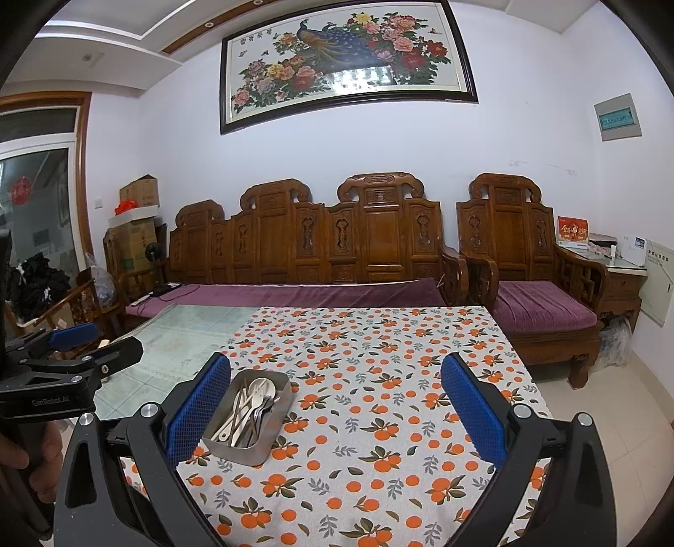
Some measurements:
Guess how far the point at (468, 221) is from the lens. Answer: 1.37 meters
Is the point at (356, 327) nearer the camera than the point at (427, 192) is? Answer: yes
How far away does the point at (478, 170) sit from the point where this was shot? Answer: 1.30 meters
